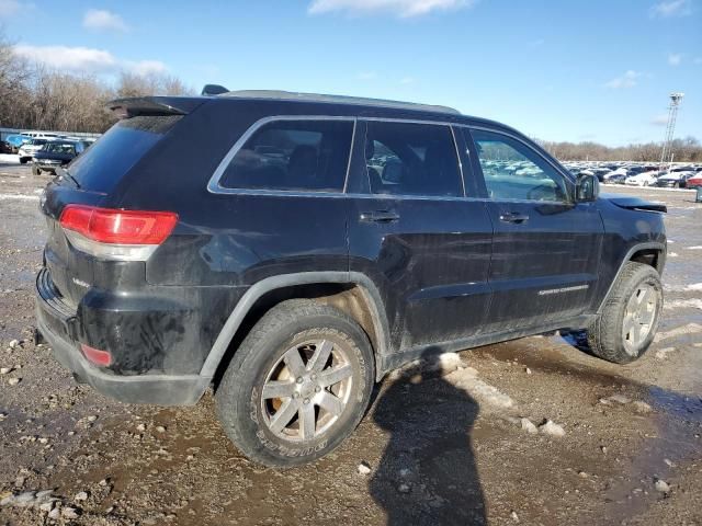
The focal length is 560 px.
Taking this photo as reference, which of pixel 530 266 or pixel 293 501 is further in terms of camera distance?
pixel 530 266

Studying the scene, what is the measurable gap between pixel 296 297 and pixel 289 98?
3.61ft

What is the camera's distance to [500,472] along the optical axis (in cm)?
301

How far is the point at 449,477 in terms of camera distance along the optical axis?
294 cm

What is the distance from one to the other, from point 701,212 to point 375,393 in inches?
890

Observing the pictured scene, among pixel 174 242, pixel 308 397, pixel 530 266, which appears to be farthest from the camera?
pixel 530 266

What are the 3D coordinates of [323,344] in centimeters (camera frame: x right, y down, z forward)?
(-15, 43, 295)

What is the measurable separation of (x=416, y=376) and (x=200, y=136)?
248cm

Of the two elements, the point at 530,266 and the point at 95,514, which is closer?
the point at 95,514

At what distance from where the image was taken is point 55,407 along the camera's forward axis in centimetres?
346

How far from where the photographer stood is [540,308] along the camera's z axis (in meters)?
4.03

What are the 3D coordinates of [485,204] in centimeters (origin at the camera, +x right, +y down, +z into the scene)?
(87, -38, 361)

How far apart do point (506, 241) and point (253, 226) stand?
1787 millimetres

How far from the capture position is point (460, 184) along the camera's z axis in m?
3.55

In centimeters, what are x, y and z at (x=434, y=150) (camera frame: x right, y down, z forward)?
(53, -71, 354)

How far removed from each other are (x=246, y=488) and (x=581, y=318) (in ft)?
9.71

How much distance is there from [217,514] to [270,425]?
0.48m

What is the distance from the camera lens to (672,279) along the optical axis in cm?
813

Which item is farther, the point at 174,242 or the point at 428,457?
the point at 428,457

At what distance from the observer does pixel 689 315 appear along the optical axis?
20.7ft

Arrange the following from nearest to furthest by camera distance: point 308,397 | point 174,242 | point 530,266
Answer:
point 174,242, point 308,397, point 530,266

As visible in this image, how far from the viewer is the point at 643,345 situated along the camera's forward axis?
4832 millimetres

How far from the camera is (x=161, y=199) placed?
250 centimetres
